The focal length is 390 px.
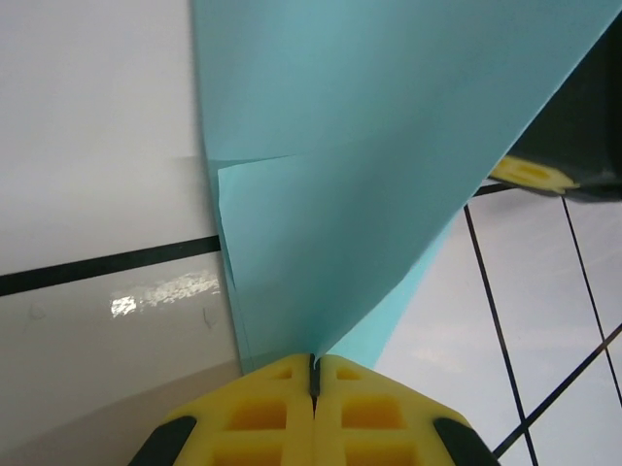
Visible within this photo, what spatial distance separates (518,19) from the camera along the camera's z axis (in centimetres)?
10.6

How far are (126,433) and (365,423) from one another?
0.163ft

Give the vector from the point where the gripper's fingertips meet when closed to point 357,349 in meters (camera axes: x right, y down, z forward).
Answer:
(0.013, 0.001, 0.023)

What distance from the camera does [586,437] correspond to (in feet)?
0.613

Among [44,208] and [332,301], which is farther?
[332,301]

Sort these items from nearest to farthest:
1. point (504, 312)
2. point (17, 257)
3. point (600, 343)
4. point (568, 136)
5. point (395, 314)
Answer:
1. point (17, 257)
2. point (568, 136)
3. point (395, 314)
4. point (504, 312)
5. point (600, 343)

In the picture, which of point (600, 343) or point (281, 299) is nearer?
point (281, 299)

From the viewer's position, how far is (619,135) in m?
0.099

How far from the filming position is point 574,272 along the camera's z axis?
214 mm

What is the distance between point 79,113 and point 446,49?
101 mm

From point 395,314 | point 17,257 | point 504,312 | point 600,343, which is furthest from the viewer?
point 600,343

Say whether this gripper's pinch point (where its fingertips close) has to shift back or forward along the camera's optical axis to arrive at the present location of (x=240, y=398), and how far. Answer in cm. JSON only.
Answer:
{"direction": "back", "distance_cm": 2.3}

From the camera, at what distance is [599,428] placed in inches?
7.71

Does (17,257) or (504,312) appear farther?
(504,312)

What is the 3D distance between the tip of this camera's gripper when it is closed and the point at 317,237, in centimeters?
3.8

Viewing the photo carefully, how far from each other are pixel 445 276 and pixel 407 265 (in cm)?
4.2

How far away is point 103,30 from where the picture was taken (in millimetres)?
92

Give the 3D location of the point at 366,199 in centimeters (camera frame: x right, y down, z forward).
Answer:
(1.7, -1.1, 11.6)

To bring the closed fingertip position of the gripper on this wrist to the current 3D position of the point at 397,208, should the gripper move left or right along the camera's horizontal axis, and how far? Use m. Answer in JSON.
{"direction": "right", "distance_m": 0.025}

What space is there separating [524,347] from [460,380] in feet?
0.162

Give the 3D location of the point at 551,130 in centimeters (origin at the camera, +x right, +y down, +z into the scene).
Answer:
(6.5, -2.8, 10.3)

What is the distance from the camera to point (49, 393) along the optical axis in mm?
73

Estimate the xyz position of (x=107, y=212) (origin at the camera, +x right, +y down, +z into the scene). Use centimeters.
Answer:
(-4.5, -0.5, 8.5)

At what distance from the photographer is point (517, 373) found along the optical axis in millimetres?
164

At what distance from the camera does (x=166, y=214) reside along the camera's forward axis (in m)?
0.092

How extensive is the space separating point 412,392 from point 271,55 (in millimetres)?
98

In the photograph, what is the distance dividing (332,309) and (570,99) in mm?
85
